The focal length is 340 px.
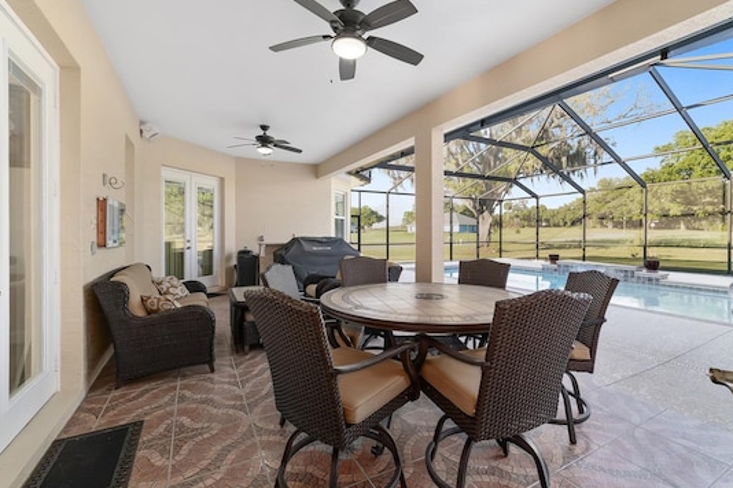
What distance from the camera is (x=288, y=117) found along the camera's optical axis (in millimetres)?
4935

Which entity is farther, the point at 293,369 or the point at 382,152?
the point at 382,152

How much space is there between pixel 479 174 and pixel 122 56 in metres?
7.21

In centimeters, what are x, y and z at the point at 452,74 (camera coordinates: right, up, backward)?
(92, 180, -346)

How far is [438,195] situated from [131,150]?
4.33 meters

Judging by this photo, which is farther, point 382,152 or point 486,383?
point 382,152

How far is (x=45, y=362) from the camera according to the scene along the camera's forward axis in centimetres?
246

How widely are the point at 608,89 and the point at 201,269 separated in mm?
8065

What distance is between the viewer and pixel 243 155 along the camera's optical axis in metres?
7.45

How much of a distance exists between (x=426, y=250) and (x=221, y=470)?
10.0 ft

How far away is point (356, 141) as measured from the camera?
6208 mm

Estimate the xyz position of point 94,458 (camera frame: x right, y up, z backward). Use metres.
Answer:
(-1.48, -1.17, -2.01)

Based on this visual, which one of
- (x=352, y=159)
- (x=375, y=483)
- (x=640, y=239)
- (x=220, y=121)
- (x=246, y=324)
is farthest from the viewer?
(x=640, y=239)

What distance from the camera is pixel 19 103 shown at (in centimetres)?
215

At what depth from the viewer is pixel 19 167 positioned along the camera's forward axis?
85.6 inches

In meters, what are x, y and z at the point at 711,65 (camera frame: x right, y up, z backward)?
(4.02, 2.08, -3.54)

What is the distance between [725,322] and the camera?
405cm

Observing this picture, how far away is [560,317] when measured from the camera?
4.50 feet

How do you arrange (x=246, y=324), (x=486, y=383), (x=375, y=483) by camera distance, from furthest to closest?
(x=246, y=324) → (x=375, y=483) → (x=486, y=383)

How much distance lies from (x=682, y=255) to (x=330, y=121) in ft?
30.3

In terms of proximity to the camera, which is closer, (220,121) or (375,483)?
(375,483)

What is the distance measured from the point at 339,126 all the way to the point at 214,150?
122 inches

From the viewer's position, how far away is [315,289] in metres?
4.58
